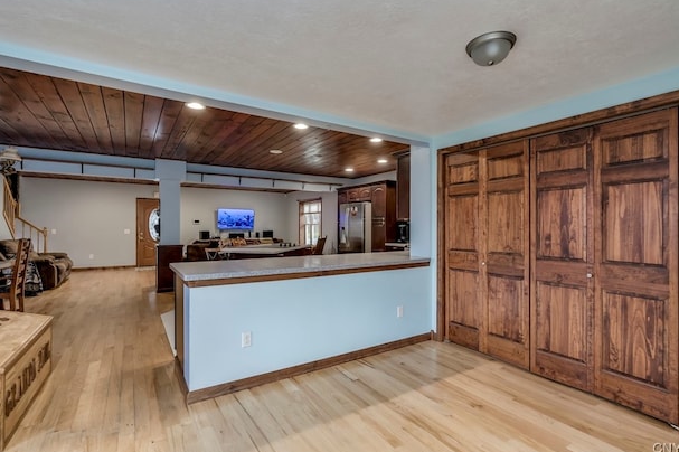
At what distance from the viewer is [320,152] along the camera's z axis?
16.9 feet

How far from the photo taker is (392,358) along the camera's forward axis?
3.23 meters

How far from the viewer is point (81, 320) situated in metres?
4.41

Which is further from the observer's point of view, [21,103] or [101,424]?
[21,103]

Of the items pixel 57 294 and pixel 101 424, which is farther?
pixel 57 294

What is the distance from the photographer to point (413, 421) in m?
2.19

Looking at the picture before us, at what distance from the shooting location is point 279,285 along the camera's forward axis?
2.77 m

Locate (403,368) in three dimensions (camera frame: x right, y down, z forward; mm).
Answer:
(562, 1255, 2998)

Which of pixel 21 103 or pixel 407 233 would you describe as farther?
pixel 407 233

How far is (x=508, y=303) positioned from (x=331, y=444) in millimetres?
1999

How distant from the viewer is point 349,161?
5.93 metres

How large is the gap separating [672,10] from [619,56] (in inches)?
17.5

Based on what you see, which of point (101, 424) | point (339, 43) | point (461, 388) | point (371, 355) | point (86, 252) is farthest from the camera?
point (86, 252)

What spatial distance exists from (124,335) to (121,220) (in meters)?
6.55

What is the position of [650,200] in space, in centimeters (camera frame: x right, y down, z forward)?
(203, -16, 221)

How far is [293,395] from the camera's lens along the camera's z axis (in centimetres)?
253

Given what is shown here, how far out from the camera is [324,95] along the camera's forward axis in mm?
2564

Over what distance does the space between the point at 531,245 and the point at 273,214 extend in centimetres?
935

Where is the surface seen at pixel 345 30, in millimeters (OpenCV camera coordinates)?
(28, -973, 1684)

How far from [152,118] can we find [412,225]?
3.02 meters

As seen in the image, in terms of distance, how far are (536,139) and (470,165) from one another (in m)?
0.65

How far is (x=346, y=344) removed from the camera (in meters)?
3.16

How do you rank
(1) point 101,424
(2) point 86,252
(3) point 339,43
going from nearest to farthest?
(3) point 339,43
(1) point 101,424
(2) point 86,252
